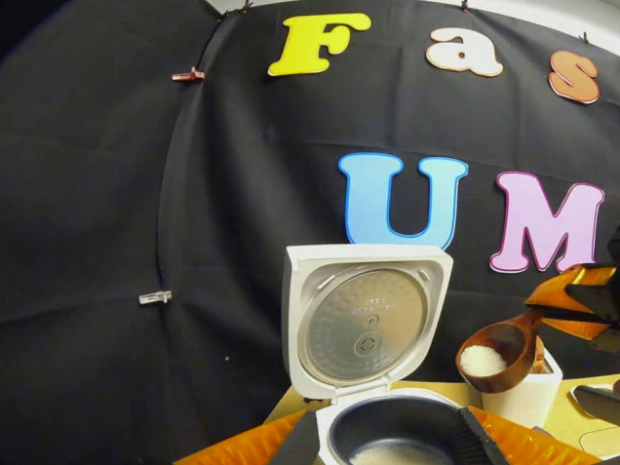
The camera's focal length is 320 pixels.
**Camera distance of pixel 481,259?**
about 70.3 cm

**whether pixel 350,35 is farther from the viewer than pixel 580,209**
yes

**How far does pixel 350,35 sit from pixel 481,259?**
about 86.3 cm

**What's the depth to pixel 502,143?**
about 70.1 cm

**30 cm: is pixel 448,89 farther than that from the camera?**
yes

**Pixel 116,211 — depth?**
about 70.5 cm

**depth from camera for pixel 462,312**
about 70.4 cm

